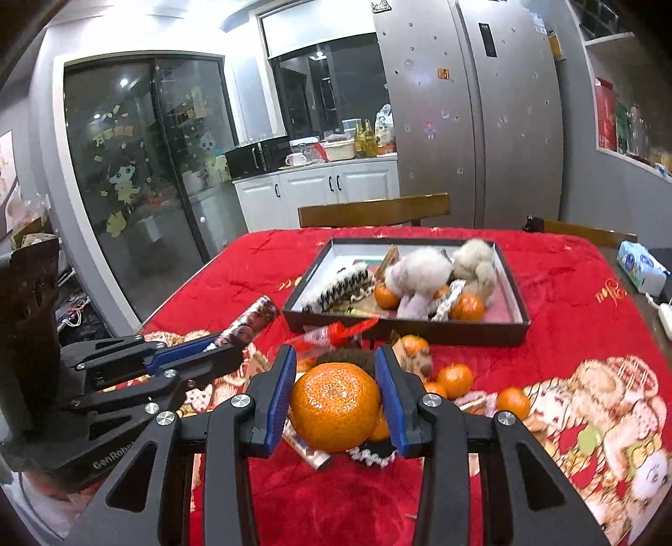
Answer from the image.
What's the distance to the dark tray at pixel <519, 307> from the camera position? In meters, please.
Roughly 0.273 m from the viewpoint.
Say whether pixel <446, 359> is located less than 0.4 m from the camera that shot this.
Yes
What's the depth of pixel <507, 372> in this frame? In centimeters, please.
Pixel <507, 372> sits about 23.4 cm away.
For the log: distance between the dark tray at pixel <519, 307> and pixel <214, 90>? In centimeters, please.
248.4 cm
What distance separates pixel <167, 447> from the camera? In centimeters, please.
That's 5.0 cm.
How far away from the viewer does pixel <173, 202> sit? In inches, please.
Depth: 60.1 in.
